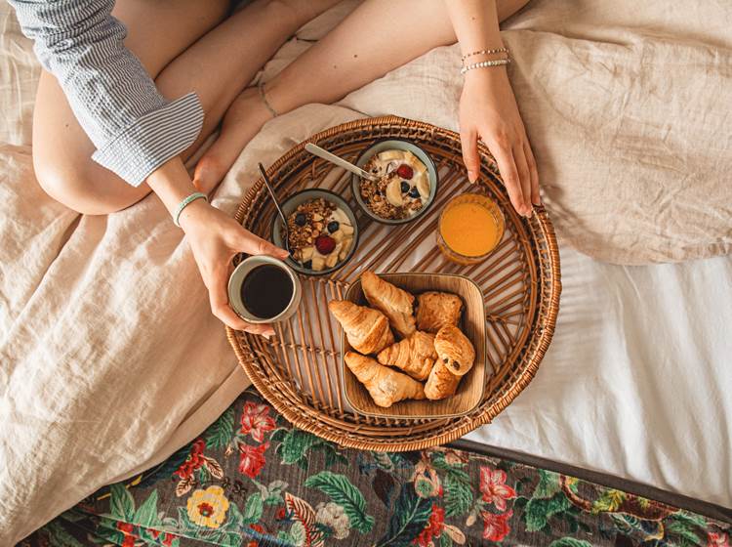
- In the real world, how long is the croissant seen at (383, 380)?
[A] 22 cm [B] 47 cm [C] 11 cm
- [C]
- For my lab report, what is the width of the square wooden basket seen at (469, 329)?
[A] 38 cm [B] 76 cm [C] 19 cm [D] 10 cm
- [C]
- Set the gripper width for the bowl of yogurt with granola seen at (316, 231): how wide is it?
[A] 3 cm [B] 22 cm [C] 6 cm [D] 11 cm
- [D]
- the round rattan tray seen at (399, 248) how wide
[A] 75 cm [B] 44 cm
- [B]
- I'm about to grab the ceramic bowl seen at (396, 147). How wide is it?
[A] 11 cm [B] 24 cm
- [A]
